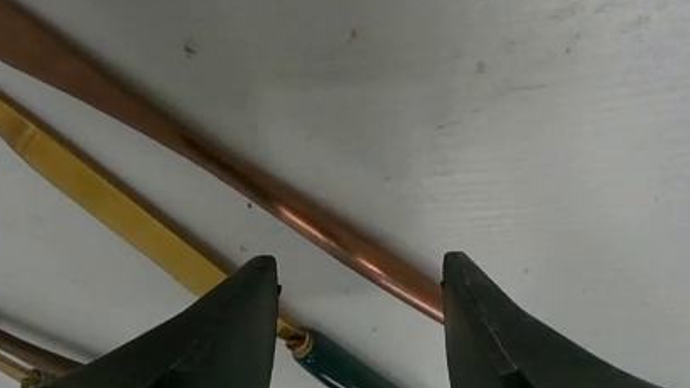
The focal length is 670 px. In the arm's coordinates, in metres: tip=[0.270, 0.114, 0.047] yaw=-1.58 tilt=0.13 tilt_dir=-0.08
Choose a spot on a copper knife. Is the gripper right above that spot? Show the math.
Copper knife: at (144, 118)
Going straight down, the gripper lands at: (360, 194)
Error right in the image ≈ -0.046 m
Error up in the image ≈ 0.028 m
Image right, in the arm's axes = (cos(yaw), sin(yaw)) = (cos(-1.58), sin(-1.58)) = (-0.009, -1.000)
Image up, in the arm's axes = (-sin(yaw), cos(yaw)) = (1.000, -0.009)
Move = error right × image right + error up × image up = -0.046 × (-0.009, -1.000) + 0.028 × (1.000, -0.009) = (0.028, 0.046) m
Target = tip + move = (0.270, 0.114) + (0.028, 0.046) = (0.298, 0.160) m
Length of the move = √(0.028² + 0.046²) = 0.054 m
Lined up (within 0.02 m)? 0.054 ≥ 0.02, so no
